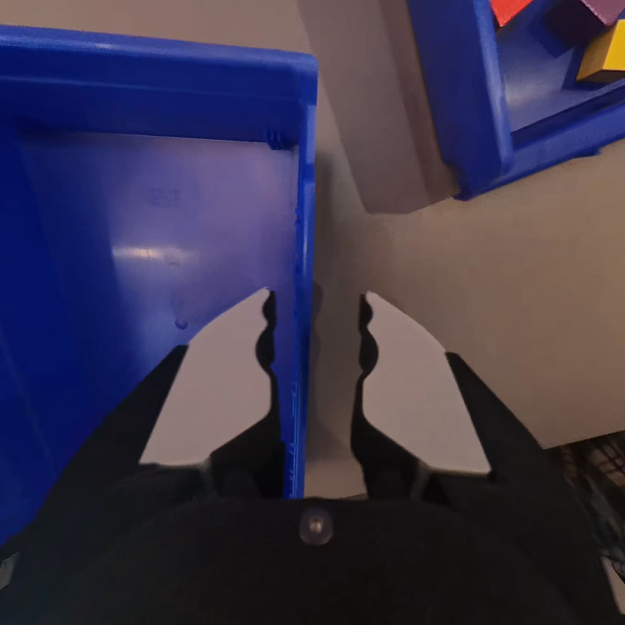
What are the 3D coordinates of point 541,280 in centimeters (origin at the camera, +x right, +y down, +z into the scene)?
(17.0, -2.3, 21.9)

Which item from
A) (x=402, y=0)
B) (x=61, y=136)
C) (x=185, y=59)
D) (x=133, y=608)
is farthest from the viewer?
(x=61, y=136)

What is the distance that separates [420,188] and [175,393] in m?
0.195

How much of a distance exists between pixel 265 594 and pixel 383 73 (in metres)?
0.233

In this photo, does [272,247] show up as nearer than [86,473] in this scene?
No

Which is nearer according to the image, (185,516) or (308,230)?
(185,516)

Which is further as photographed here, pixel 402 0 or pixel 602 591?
pixel 402 0

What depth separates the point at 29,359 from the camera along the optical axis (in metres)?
0.216

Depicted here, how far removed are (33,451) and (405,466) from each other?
281 mm

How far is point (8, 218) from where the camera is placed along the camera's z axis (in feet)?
0.648

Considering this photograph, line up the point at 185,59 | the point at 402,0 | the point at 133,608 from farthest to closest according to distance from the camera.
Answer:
the point at 402,0 → the point at 185,59 → the point at 133,608

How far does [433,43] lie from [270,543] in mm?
207

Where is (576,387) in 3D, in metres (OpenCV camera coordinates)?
(0.226, 0.065, 0.250)

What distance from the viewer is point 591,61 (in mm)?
163

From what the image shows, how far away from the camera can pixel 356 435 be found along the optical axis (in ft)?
0.242

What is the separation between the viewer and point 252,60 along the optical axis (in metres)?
0.097

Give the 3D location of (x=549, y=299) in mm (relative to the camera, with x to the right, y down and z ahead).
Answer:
(180, -10, 224)

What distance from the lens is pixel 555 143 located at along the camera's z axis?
144 mm

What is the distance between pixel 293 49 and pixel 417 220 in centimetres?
12.6

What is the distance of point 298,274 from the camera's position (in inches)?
5.69

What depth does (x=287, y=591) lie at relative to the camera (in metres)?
0.042

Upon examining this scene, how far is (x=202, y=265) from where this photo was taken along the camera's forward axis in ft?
0.743

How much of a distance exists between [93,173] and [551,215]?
12.23 inches
